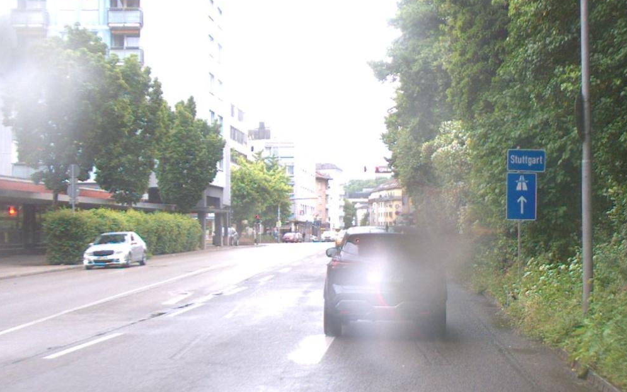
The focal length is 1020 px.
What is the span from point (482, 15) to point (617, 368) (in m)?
15.1

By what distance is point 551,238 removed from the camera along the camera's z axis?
21.5 metres

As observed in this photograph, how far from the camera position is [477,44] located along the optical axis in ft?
79.9

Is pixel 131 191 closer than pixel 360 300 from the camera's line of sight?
No

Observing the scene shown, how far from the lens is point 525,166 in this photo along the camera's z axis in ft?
65.5

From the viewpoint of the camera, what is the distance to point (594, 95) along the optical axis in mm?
13127

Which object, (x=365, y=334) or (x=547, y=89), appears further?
(x=547, y=89)

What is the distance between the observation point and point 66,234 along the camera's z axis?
44.4 metres

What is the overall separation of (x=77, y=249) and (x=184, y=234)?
21872 millimetres

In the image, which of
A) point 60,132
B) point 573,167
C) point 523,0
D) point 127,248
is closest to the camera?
point 523,0

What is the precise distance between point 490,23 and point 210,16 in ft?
185

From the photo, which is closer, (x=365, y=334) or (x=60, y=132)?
(x=365, y=334)

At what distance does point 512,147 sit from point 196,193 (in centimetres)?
5273

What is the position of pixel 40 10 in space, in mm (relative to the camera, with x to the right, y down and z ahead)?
(-20417, -13223, 78063)

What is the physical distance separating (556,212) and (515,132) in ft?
5.79

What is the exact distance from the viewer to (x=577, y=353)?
11.7 meters

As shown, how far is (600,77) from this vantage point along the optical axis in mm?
13165

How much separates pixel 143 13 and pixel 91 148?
32.1 metres

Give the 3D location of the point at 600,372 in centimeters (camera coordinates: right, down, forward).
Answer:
(301, 176, 1049)

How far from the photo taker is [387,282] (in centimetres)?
1399

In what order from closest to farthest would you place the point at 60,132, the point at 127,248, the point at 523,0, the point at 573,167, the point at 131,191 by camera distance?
1. the point at 523,0
2. the point at 573,167
3. the point at 127,248
4. the point at 60,132
5. the point at 131,191

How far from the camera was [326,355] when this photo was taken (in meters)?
13.5

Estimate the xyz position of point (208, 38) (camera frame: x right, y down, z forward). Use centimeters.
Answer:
(-795, -1143, 7834)
